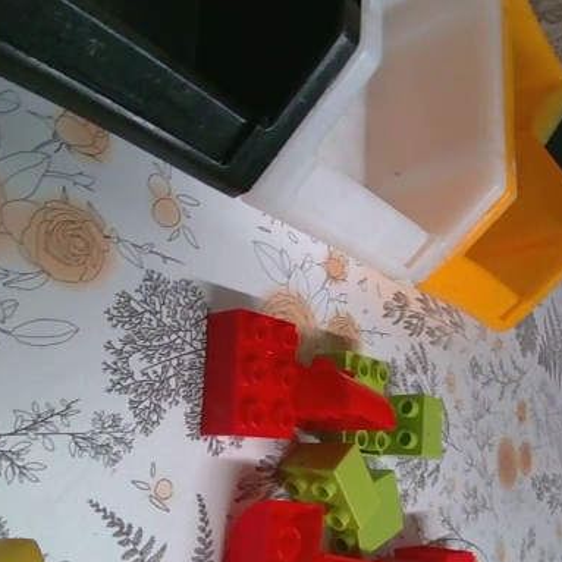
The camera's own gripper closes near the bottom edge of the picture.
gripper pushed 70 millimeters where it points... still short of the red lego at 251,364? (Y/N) Y
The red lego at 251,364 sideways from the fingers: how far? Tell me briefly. About 27 millimeters left.
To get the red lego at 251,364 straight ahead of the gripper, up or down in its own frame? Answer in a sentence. Shift down.
